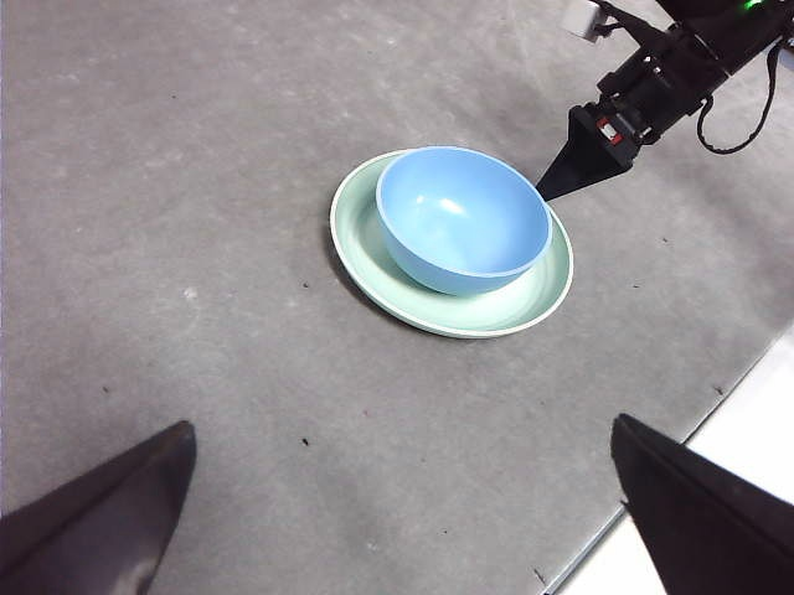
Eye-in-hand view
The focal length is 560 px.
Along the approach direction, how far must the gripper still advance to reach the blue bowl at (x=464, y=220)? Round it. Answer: ~37 cm.
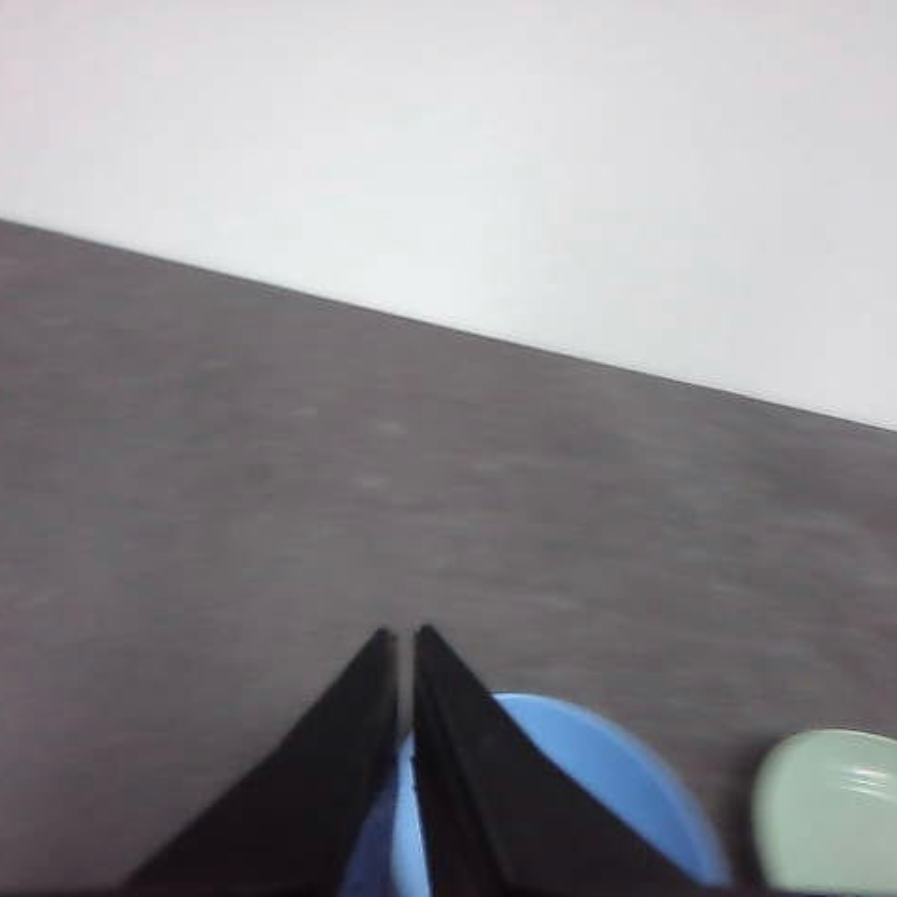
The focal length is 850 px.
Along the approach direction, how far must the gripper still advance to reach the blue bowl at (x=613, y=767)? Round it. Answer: ~20 cm.
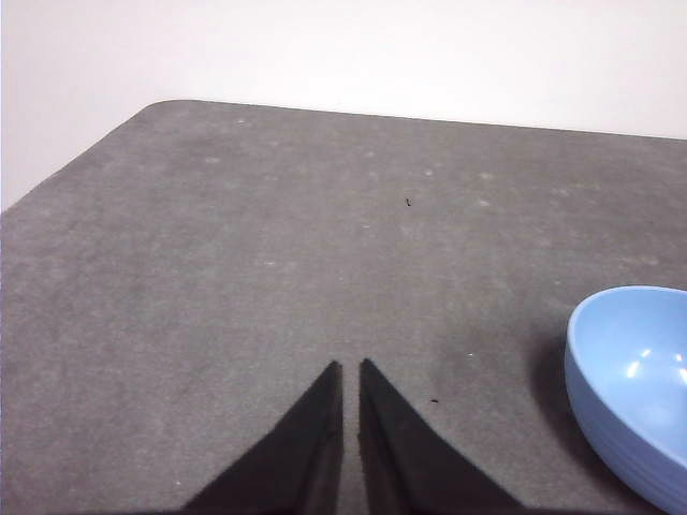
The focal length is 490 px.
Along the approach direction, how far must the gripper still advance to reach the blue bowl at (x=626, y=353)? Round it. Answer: ~14 cm.
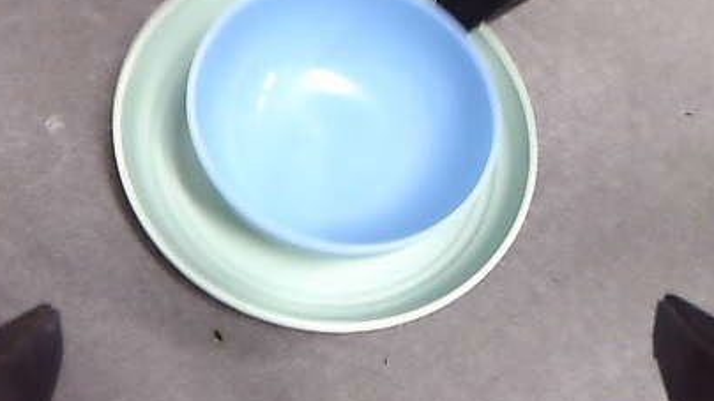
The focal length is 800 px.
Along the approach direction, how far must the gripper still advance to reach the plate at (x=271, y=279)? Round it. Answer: ~21 cm.
